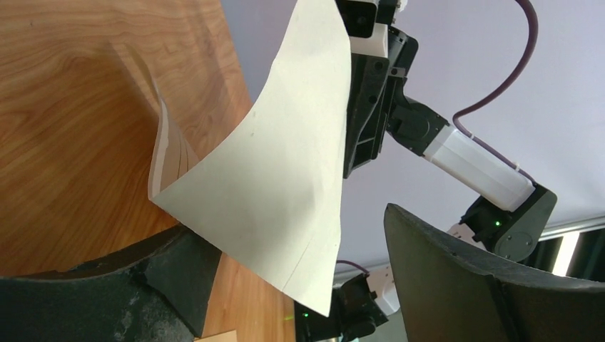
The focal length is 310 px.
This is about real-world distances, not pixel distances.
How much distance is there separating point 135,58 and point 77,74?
2.35 inches

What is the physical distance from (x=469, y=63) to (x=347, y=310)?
551mm

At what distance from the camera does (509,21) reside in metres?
0.603

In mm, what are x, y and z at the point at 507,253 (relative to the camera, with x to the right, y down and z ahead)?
(295, 117, 452)

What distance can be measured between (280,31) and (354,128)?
1.321 ft

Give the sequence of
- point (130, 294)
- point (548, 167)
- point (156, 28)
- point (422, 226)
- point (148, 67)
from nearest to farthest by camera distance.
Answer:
point (130, 294) < point (422, 226) < point (148, 67) < point (156, 28) < point (548, 167)

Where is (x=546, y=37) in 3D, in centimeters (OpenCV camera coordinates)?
(47.2, -27.1, 60.5)

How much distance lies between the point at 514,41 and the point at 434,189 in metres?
0.370

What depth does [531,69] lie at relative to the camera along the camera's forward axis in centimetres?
63.6

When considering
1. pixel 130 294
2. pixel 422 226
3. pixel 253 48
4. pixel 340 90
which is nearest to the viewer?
pixel 130 294

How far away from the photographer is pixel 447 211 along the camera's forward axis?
84.0 cm

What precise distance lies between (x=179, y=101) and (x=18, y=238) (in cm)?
16.6

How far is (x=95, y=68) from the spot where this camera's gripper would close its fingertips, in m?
0.124

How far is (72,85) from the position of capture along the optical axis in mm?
132

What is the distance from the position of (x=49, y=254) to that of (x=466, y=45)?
0.727m

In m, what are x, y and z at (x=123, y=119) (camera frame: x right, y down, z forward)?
(-0.099, -0.029, 0.164)

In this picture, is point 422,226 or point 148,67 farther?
point 148,67

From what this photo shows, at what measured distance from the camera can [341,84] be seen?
0.510 ft

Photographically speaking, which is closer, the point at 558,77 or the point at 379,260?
the point at 558,77

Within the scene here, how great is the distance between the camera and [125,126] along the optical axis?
0.537 feet

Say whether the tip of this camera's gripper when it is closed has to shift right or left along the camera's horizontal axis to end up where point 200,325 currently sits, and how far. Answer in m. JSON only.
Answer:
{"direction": "left", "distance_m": 0.038}

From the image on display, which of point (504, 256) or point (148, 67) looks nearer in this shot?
point (148, 67)

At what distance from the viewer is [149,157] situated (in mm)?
181

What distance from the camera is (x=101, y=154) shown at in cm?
14.0

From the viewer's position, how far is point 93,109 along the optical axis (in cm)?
14.1

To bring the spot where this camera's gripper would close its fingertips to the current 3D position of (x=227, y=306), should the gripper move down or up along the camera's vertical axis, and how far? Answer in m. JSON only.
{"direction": "down", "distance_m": 0.090}

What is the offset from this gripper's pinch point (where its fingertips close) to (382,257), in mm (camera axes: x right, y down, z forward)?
(226, 235, 780)
